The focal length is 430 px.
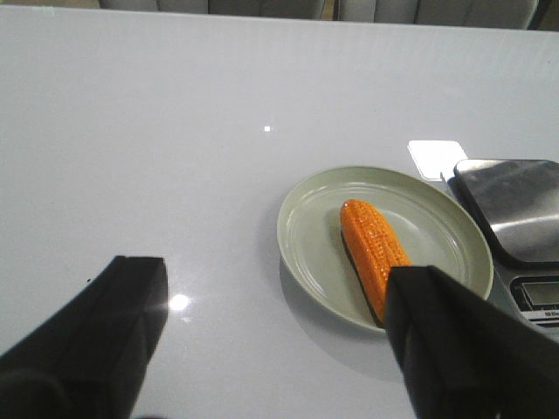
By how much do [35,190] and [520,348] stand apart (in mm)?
471

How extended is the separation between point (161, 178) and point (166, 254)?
10.6 cm

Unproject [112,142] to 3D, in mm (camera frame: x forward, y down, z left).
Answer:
(508, -56, 198)

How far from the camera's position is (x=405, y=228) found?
0.44 m

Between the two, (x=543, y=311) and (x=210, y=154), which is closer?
(x=543, y=311)

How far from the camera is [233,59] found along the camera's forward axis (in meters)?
0.68

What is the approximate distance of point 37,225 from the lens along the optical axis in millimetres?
410

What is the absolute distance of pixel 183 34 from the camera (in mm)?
729

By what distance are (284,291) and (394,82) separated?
43.1 centimetres

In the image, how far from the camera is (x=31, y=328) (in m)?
0.34

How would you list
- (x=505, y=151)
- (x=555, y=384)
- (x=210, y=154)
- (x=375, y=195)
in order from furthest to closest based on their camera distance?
(x=505, y=151) → (x=210, y=154) → (x=375, y=195) → (x=555, y=384)

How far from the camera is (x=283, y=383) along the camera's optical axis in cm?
32.3

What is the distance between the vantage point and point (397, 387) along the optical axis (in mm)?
329

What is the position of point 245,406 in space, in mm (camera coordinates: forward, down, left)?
(310, 155, 25)

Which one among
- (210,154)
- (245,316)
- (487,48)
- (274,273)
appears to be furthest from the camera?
(487,48)

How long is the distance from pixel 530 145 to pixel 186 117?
0.46 metres

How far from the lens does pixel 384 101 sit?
630 mm

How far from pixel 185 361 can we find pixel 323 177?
0.23 meters

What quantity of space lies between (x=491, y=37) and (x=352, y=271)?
0.68 metres

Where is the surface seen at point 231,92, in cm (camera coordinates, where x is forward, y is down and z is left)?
(61.1, -14.0, 7.0)

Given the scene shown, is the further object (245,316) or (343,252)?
(343,252)

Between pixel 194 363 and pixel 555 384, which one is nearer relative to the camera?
pixel 555 384

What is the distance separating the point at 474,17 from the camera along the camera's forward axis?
1082 millimetres
